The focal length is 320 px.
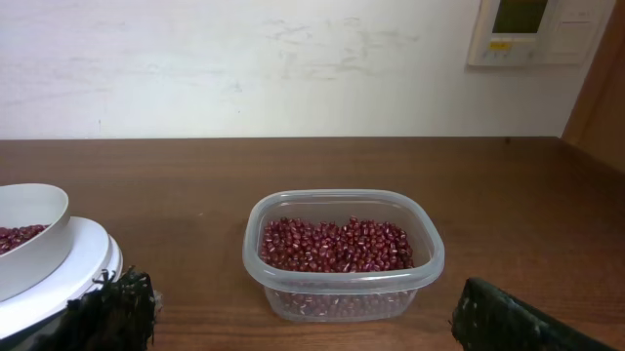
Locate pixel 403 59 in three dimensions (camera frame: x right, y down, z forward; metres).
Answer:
(0.169, -0.207, 0.567)

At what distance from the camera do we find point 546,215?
1.365 ft

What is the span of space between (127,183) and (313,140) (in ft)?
1.068

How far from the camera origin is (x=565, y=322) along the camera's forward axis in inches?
10.95

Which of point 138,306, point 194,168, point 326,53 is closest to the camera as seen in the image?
point 138,306

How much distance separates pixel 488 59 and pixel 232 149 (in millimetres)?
486

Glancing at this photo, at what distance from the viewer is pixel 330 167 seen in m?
0.521

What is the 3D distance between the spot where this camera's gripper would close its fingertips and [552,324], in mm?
59

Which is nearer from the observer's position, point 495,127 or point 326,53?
point 326,53

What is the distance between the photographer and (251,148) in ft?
1.903

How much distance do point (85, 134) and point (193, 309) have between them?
1.619 feet

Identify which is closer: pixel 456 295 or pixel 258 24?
pixel 456 295

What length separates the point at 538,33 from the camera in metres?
0.543

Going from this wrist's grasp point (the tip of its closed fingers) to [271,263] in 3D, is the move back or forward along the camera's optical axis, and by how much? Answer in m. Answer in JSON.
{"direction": "forward", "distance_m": 0.167}

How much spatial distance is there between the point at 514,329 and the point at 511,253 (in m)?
0.339

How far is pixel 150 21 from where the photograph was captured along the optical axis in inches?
20.22

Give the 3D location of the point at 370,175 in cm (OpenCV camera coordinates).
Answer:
(9.6, 0.2, 50.1)

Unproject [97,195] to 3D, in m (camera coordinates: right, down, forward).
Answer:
(-0.296, 0.029, 0.438)

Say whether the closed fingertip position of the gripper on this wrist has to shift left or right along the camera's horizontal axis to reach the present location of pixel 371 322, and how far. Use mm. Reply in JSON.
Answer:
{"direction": "right", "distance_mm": 54}

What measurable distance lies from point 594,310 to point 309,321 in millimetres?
263

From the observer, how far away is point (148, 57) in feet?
1.771

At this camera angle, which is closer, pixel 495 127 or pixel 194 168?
pixel 194 168

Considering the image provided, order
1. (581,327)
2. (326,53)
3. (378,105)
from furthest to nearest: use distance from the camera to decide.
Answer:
1. (378,105)
2. (326,53)
3. (581,327)

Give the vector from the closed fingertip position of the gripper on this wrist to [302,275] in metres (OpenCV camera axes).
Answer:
(-0.005, 0.036, 0.129)

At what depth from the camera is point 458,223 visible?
39.8 cm

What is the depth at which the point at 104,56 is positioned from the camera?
0.534 metres

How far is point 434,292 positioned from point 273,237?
0.164m
